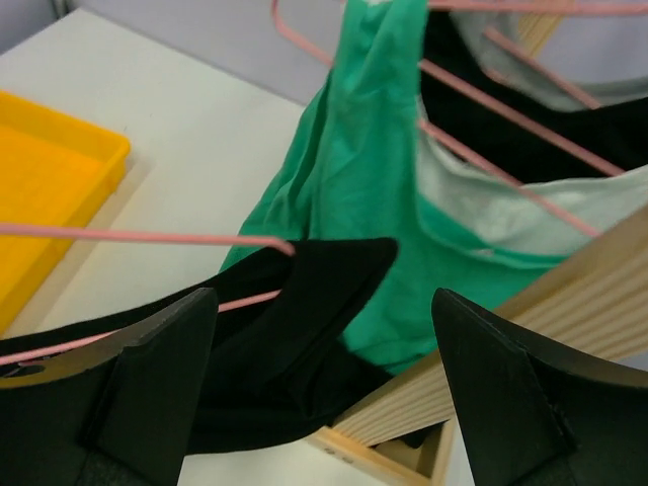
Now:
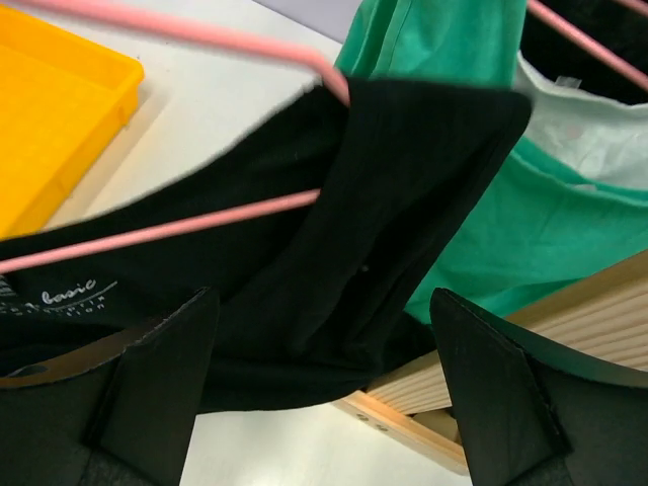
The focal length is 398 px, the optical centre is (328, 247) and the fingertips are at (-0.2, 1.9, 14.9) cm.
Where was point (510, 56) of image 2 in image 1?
[412, 159]
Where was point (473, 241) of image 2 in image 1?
[410, 294]
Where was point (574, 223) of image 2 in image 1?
[483, 278]
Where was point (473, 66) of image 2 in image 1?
[386, 166]
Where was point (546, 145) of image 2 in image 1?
[464, 213]
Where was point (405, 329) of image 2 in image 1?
[353, 370]
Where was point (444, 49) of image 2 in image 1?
[365, 152]
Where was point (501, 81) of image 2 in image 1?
[409, 176]
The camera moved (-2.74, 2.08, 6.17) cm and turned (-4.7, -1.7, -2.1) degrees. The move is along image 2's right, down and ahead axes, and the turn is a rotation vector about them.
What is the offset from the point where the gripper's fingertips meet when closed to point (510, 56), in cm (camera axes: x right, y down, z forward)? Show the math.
Match in image 1: (412, 159)
Lens distortion: small
Corrected for the turn = (412, 159) rotated by (4.7, 1.7, 2.1) degrees = (430, 127)
Parallax in x = 430 - 510 = -80 px
Pixels from centre = 430 - 328 = 102 px
Depth = (focal length * move right - pixels from centre * move ahead) / parallax = (398 * (-2.74) - 102 * 6.17) / (-80) = (-1090.52 - 629.34) / (-80) = -1719.86 / (-80) = 21.5 cm
Right of the camera ≈ 10.0 cm
Down from the camera ≈ -10.5 cm
From the fingertips = (right, down, depth) - fingertips = (10.0, -10.5, 21.5) - (-0.2, 1.9, 14.9) = (10.2, -12.4, 6.6) cm
Between the fingers? no
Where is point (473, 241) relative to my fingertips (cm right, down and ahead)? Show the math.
Match in image 1: (410, 294)
Lens distortion: small
Corrected for the turn = (410, 294) rotated by (4.7, 1.7, 2.1) degrees = (421, 265)
Parallax in x = 421 - 473 = -52 px
Pixels from centre = 421 - 328 = 93 px
Depth = (focal length * move right - pixels from centre * move ahead) / parallax = (398 * (-2.74) - 93 * 6.17) / (-52) = (-1090.52 - 573.81) / (-52) = -1664.33 / (-52) = 32.0 cm
Right of the camera = (x - centre x) * depth / focal length = (473 - 328) * 32.0 / 398 = 11.7 cm
Down from the camera = (y - centre y) * depth / focal length = (241 - 247) * 32.0 / 398 = -0.5 cm
From the fingertips = (right, down, depth) - fingertips = (11.7, -0.5, 32.0) - (-0.2, 1.9, 14.9) = (11.9, -2.4, 17.1) cm
Between the fingers? no
